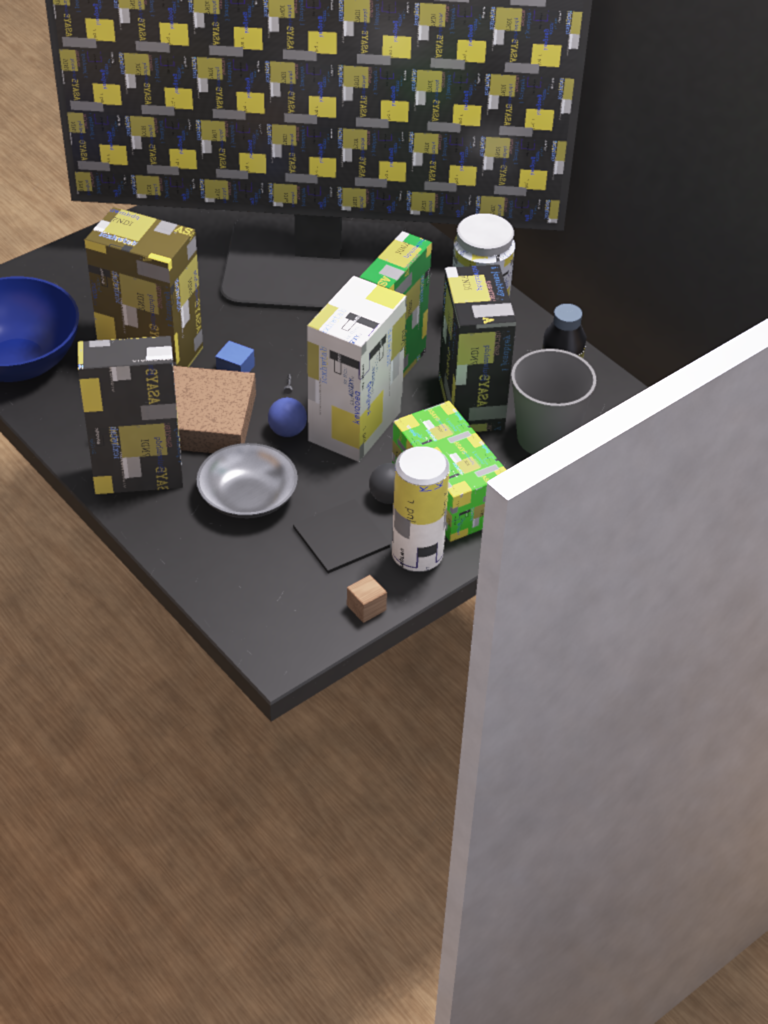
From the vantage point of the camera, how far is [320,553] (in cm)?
175.3

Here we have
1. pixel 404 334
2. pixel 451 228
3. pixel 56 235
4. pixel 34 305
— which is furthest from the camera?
pixel 56 235

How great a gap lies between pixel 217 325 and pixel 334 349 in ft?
0.957

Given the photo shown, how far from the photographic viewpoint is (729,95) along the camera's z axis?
1.743 m

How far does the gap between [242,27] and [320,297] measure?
1.094 feet

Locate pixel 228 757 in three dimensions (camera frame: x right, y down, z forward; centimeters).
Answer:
(-21.2, 33.5, 233.4)

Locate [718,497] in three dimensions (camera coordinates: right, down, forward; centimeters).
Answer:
(25.4, -1.1, 129.7)

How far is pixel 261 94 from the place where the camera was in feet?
6.261

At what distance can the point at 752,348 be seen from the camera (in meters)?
1.198

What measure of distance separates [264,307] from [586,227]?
1.290 feet

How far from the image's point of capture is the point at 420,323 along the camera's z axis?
1.930m

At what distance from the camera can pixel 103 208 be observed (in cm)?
318.1

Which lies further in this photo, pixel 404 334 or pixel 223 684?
pixel 223 684

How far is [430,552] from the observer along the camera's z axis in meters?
1.723

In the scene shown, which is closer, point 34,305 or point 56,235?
point 34,305

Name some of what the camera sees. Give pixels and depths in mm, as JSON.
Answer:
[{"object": "monitor", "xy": [321, 121], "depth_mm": 1929}, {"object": "box", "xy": [131, 414], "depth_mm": 1734}]

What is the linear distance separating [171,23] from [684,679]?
91.4 cm

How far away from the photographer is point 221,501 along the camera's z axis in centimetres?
180.1
